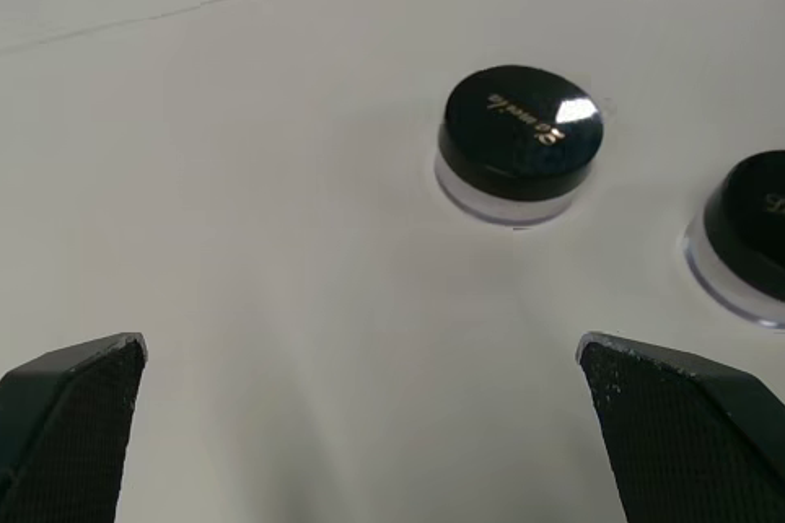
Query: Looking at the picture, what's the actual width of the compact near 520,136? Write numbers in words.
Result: Forty-nine millimetres.
